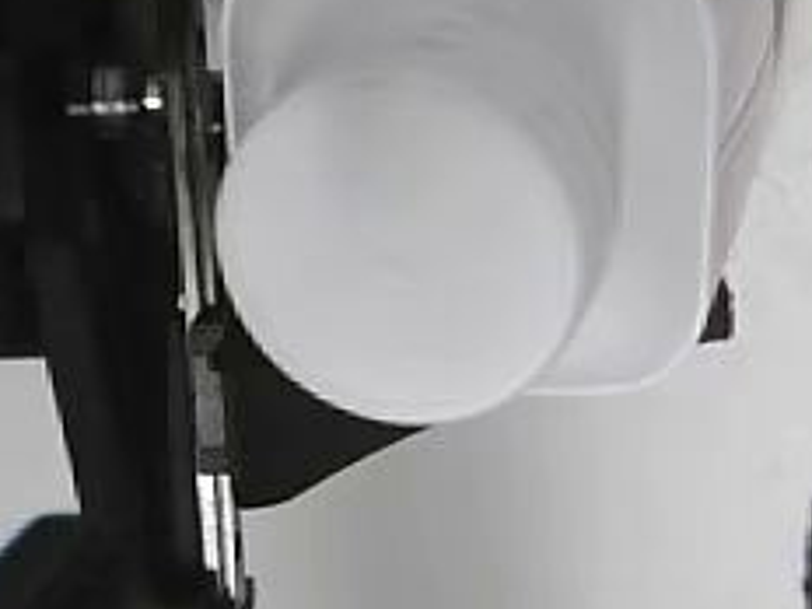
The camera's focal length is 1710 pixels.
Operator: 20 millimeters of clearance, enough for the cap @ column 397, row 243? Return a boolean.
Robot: false
